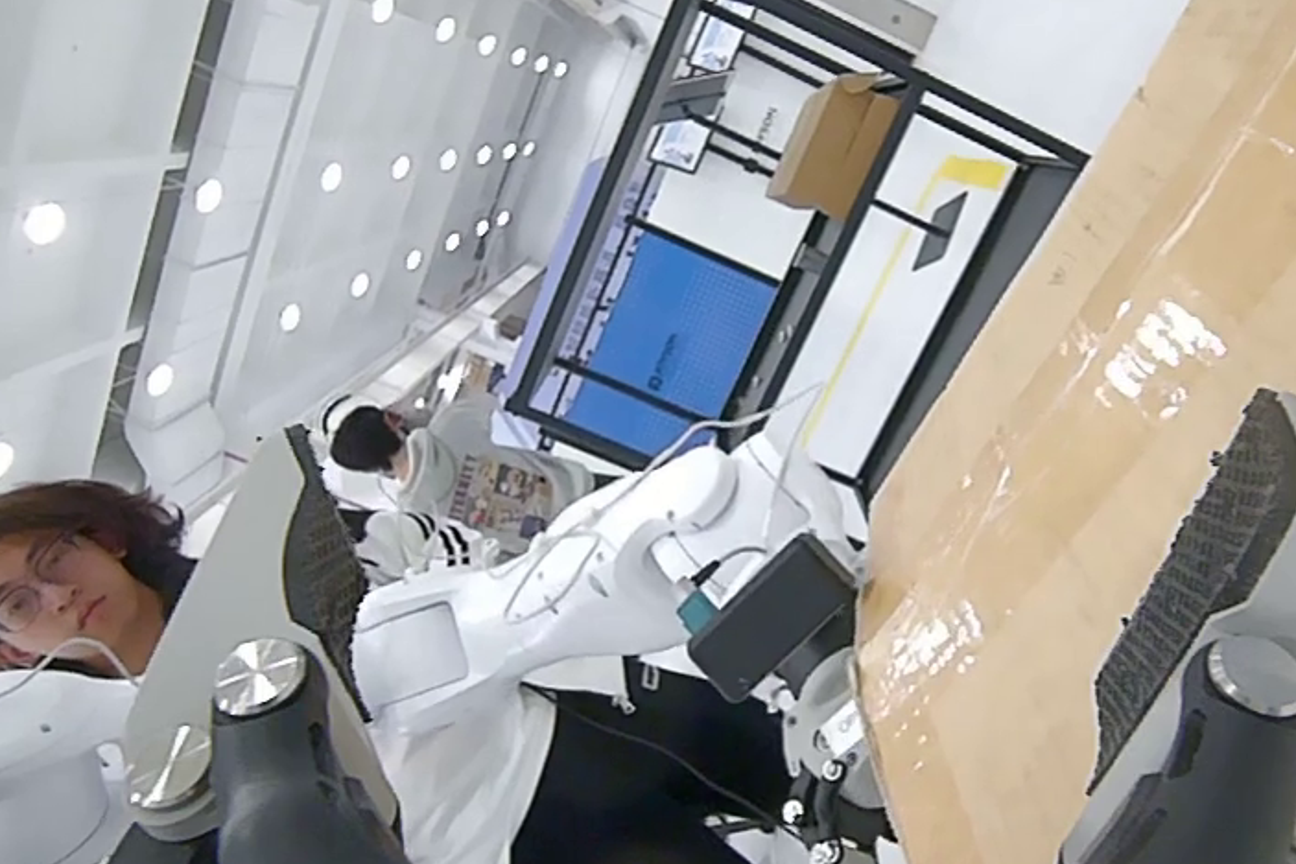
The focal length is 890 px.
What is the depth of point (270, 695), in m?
0.079
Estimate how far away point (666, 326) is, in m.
4.073
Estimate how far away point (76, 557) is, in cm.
98.9
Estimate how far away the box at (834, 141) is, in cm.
139.4
